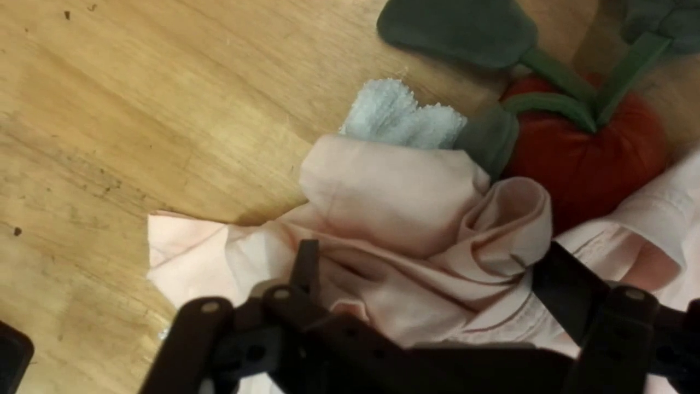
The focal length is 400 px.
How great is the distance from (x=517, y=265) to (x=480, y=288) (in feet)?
0.05

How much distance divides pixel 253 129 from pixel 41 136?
13.5 cm

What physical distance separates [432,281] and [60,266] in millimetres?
254

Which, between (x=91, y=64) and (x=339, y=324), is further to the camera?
(x=91, y=64)

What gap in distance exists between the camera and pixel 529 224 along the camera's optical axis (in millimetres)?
140

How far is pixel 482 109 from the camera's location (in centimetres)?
22.4

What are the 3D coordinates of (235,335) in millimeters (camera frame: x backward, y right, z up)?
(-108, -31, -37)

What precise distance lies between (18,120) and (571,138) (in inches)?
12.14

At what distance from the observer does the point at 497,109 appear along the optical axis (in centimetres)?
17.0

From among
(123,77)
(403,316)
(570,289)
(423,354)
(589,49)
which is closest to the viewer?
(423,354)

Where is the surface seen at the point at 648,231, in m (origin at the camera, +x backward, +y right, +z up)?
(-0.146, 0.108, -0.012)

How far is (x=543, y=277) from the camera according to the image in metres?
0.15

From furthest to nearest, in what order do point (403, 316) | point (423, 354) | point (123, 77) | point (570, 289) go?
point (123, 77)
point (403, 316)
point (570, 289)
point (423, 354)

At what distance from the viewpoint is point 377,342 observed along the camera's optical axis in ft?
0.29

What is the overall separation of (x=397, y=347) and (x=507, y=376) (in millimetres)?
24

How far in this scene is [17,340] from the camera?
0.914 ft

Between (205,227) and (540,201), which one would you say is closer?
(540,201)

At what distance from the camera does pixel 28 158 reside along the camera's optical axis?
254 millimetres

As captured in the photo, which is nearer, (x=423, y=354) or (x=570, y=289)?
(x=423, y=354)

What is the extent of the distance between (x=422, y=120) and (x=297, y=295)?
114 mm

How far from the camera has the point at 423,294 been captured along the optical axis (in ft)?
0.51

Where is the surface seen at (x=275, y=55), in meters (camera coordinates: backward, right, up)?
(-0.228, -0.043, 0.082)

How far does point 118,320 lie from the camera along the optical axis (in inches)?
10.82
